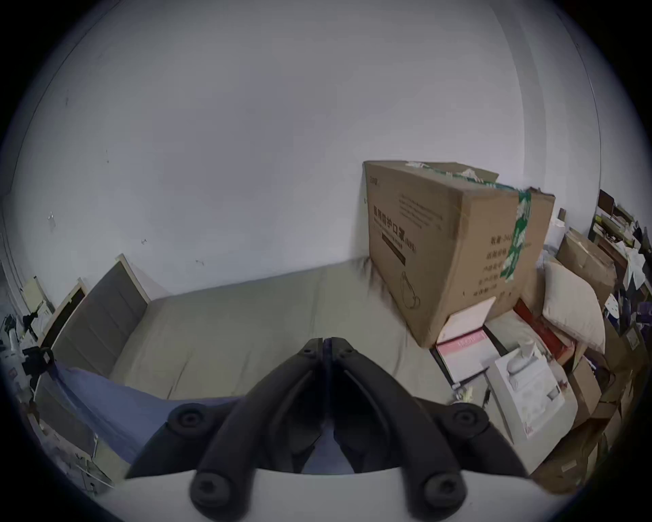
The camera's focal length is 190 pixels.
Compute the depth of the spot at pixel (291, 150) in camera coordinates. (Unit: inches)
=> roughly 28.0 in
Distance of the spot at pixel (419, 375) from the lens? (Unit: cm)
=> roughly 46.2 cm
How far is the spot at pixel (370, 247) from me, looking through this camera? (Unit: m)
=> roughly 0.973 m
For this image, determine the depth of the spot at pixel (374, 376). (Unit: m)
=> roughly 0.070 m
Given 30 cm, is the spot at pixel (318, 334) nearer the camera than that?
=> no
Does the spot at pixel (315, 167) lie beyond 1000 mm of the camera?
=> no
